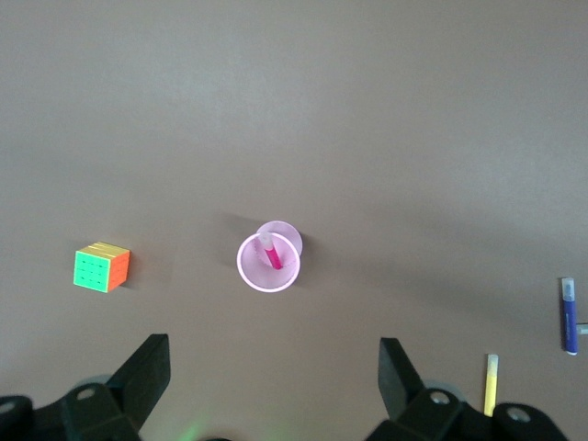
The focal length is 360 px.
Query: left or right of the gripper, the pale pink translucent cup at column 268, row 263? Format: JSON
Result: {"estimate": "left"}
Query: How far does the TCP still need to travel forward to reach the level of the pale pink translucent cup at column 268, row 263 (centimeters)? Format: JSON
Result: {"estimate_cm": 43.5}
